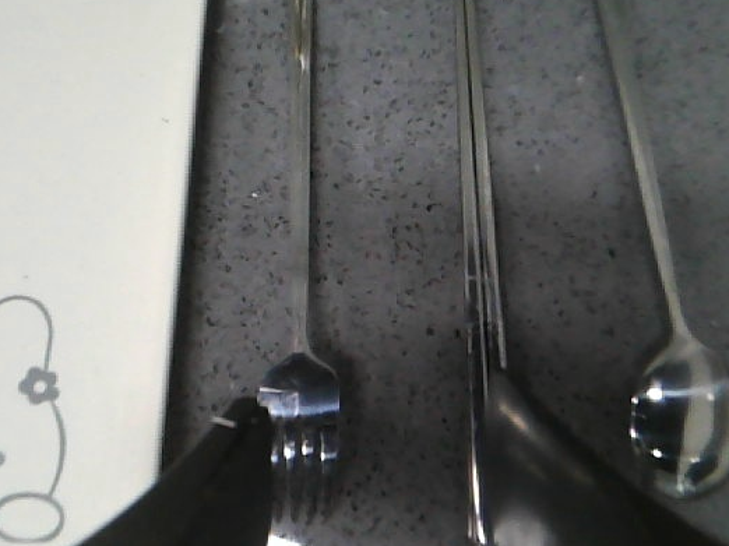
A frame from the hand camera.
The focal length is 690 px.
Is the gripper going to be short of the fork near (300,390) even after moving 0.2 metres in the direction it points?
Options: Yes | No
No
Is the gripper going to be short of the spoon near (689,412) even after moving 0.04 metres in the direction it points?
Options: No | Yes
Yes
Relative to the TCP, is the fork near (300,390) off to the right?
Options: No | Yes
No
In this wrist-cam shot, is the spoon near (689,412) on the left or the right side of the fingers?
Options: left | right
right
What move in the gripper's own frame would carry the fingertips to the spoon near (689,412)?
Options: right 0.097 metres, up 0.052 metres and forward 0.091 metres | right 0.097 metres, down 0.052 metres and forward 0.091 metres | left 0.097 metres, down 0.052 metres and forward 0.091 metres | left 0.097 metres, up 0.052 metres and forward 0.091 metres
right 0.097 metres, down 0.052 metres and forward 0.091 metres
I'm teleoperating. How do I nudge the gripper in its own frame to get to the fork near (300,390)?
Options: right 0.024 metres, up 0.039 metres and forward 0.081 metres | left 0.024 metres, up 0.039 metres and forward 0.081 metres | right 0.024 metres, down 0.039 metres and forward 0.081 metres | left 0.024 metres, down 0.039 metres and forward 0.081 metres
left 0.024 metres, down 0.039 metres and forward 0.081 metres
